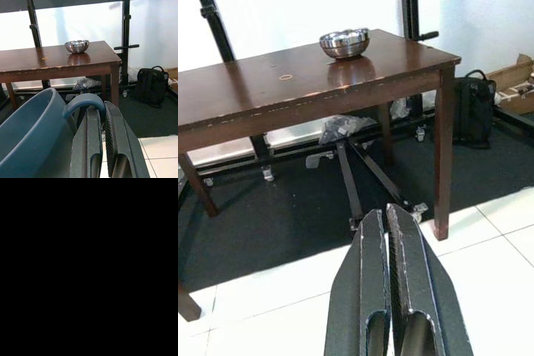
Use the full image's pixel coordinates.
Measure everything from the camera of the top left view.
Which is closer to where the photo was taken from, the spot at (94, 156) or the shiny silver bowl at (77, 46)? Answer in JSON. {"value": "spot at (94, 156)"}
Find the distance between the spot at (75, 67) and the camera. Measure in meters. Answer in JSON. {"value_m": 0.729}
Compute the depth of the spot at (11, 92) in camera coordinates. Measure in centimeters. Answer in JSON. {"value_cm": 138.8}
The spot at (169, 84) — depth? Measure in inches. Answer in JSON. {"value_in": 59.7}
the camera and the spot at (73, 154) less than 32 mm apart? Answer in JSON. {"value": false}
